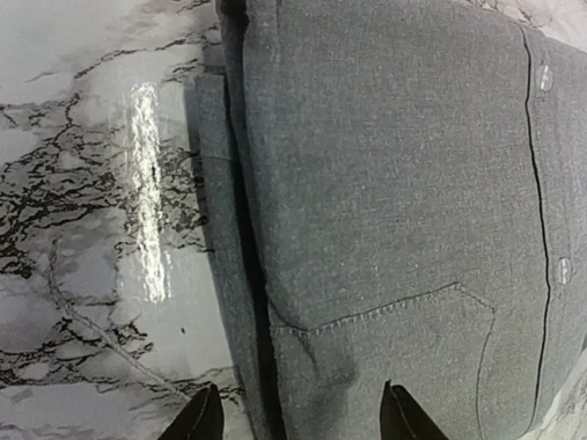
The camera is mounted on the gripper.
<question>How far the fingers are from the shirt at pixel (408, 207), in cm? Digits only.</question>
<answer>6.8</answer>
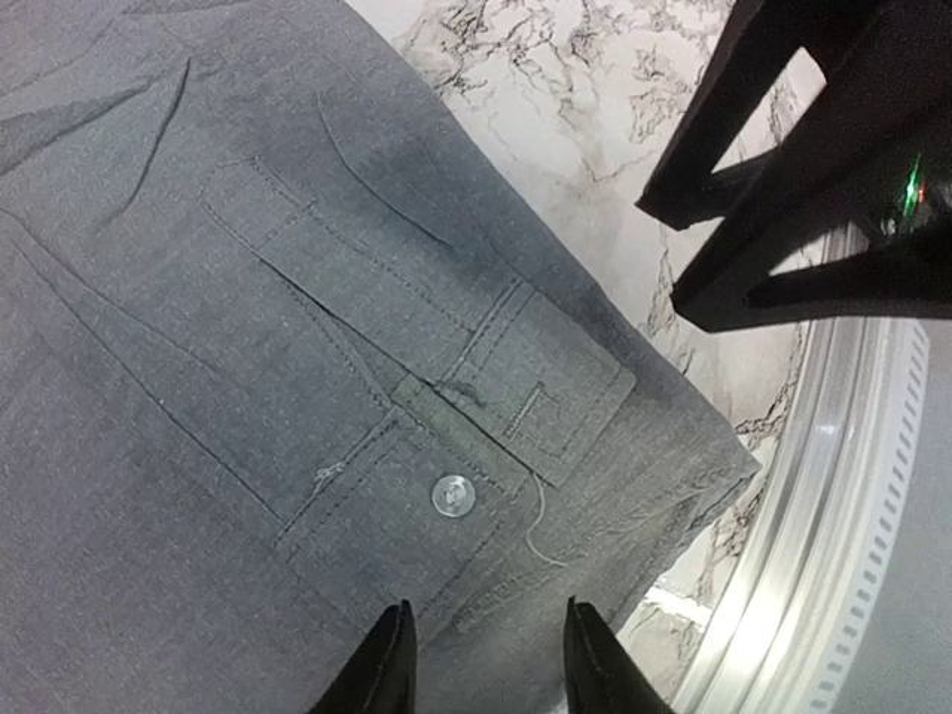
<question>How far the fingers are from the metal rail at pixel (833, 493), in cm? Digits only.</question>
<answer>20.0</answer>
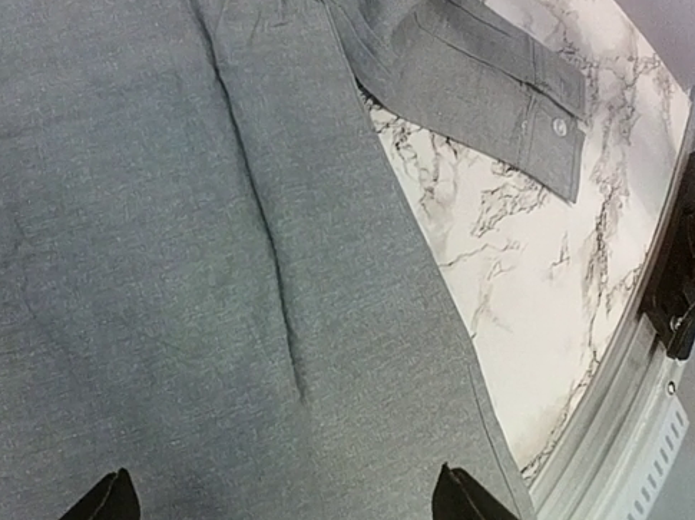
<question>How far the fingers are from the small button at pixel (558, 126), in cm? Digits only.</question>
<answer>28.7</answer>
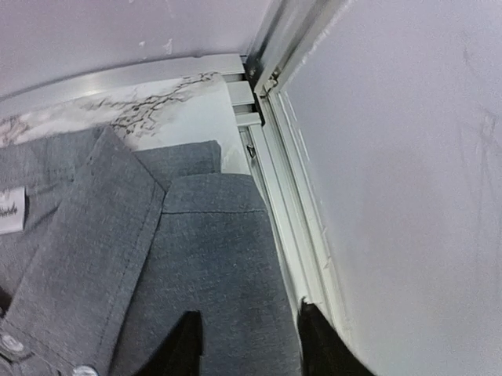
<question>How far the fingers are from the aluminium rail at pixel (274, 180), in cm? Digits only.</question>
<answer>10.4</answer>
